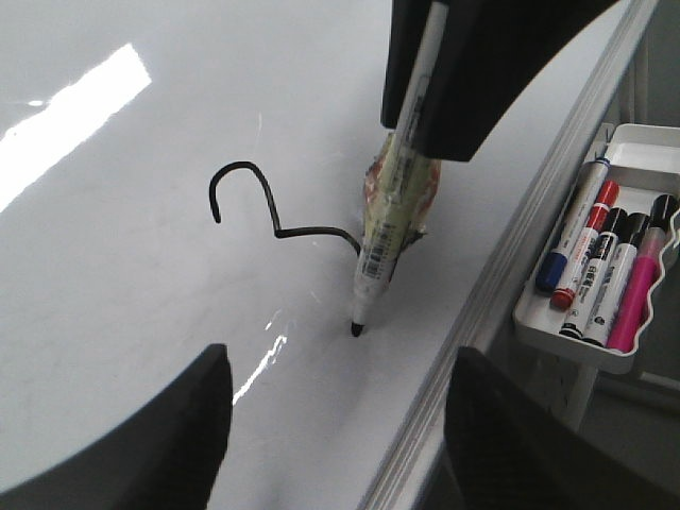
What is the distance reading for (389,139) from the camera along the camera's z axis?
186mm

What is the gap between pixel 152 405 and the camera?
0.277 feet

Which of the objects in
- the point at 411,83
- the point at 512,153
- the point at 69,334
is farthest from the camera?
the point at 512,153

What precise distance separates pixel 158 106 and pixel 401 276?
12.8 cm

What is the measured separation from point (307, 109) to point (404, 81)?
0.086m

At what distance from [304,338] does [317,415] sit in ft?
0.098

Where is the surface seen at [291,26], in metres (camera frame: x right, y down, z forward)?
(-0.024, -0.104, 0.263)

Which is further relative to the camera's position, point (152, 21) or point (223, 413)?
point (152, 21)

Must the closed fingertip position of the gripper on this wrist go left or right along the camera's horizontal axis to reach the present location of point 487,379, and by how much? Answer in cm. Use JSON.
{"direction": "right", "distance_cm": 2.7}

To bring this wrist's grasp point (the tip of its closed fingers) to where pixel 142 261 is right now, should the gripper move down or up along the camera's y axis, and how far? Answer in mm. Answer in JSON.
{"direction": "up", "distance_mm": 22}

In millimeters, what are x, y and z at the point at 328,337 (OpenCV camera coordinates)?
(-5, 42, 215)

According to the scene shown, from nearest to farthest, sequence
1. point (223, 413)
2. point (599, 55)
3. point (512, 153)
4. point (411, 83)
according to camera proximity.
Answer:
point (223, 413) → point (411, 83) → point (512, 153) → point (599, 55)

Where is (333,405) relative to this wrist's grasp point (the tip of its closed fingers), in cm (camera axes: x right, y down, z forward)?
(-0.3, 3.4, 9.0)

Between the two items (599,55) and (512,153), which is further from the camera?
(599,55)

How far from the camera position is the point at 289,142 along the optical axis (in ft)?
0.787

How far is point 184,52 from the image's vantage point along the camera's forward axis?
0.774 feet

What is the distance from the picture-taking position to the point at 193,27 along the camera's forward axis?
9.54 inches

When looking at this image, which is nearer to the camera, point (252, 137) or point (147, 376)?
point (147, 376)

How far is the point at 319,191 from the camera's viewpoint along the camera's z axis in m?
0.237

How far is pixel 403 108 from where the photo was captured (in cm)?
16.2

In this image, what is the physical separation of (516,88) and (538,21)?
1.9 centimetres

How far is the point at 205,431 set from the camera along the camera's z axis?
0.089 m

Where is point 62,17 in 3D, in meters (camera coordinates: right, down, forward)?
(-0.116, -0.090, 0.221)

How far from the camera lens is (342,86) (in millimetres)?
262

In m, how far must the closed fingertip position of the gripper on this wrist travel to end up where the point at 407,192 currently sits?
0.078
